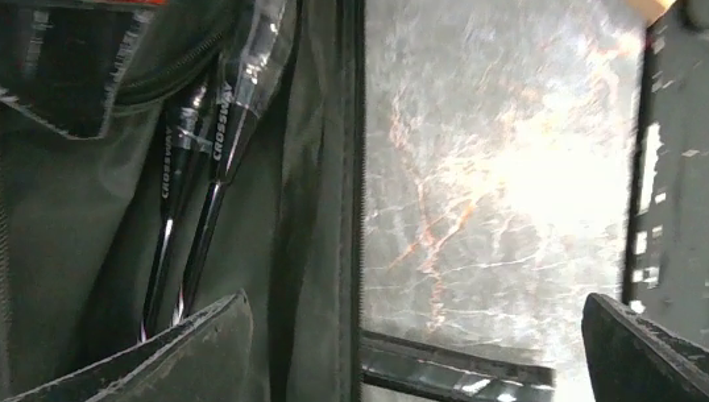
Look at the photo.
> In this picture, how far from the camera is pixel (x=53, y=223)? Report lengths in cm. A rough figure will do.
24 centimetres
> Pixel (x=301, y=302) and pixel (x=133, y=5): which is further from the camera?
Pixel (x=301, y=302)
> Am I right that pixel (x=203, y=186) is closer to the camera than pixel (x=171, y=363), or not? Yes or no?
No
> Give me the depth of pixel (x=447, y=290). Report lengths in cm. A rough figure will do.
28 centimetres
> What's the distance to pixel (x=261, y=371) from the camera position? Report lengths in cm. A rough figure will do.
28 centimetres
